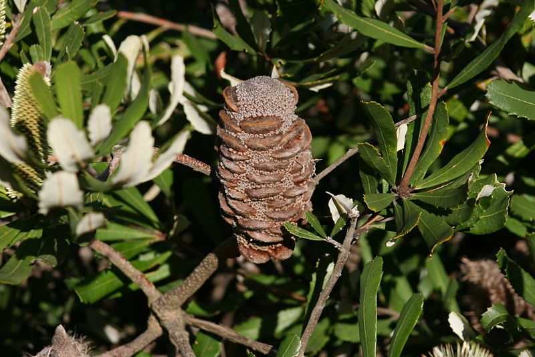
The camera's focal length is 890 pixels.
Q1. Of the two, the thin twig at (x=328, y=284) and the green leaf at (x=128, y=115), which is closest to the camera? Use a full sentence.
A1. Comparing how far the thin twig at (x=328, y=284) and the green leaf at (x=128, y=115) are from the camera, the nearer is the green leaf.

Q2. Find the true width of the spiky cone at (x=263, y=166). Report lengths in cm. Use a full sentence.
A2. For the spiky cone at (x=263, y=166), the width is 6.0cm.

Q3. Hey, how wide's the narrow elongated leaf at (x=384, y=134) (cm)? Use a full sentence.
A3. The narrow elongated leaf at (x=384, y=134) has a width of 1.3cm.

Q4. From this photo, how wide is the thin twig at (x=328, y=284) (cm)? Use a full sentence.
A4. The thin twig at (x=328, y=284) has a width of 0.5cm.

